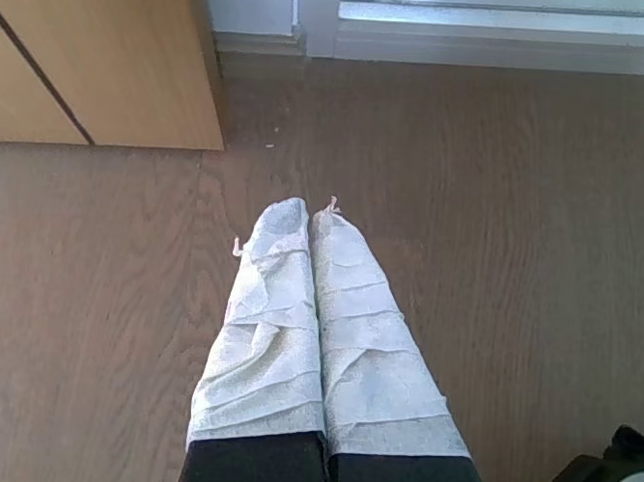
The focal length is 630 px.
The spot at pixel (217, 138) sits 69.7 cm from the camera.
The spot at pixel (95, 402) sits 66.5 cm from the camera.
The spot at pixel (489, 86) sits 79.2 cm from the camera.
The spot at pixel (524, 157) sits 77.3 cm from the camera.
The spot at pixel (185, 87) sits 57.6 cm from the camera.
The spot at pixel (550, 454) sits 69.3 cm from the camera.
